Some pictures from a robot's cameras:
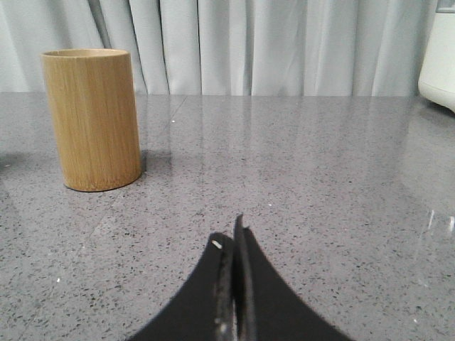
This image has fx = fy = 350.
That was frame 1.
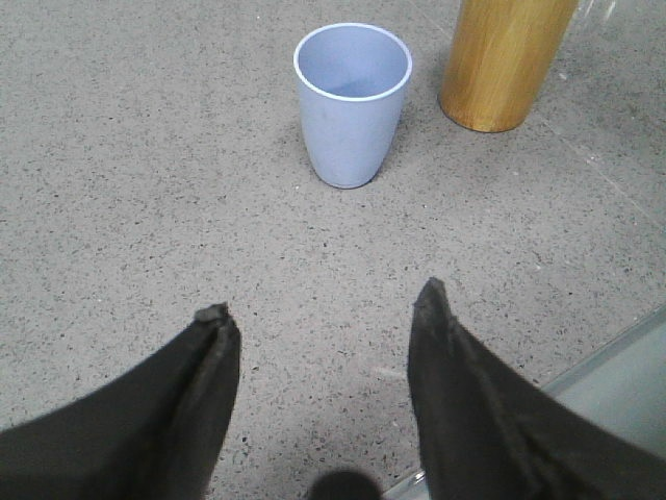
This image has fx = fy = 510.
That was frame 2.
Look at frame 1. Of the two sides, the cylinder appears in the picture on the left.
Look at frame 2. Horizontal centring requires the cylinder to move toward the left.
